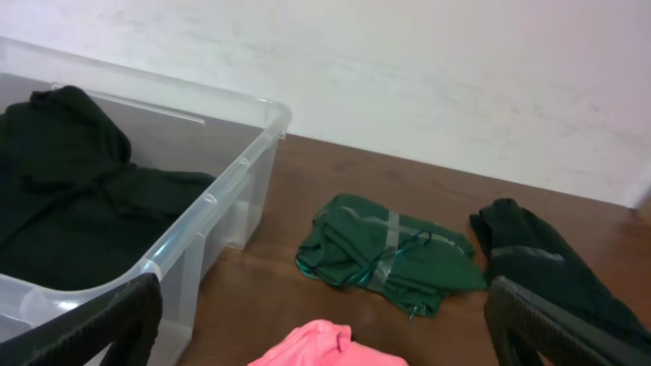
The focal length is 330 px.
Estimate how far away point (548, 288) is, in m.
0.330
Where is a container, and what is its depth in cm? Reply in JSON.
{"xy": [204, 128], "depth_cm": 36.3}
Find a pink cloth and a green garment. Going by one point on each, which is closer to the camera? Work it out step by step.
Pink cloth: at (317, 345), depth ~ 23.2 cm
Green garment: at (342, 253), depth ~ 31.5 cm
Comparison: 23.2 < 31.5
Closer: pink cloth
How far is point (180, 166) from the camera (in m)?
0.390
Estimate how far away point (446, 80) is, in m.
0.548
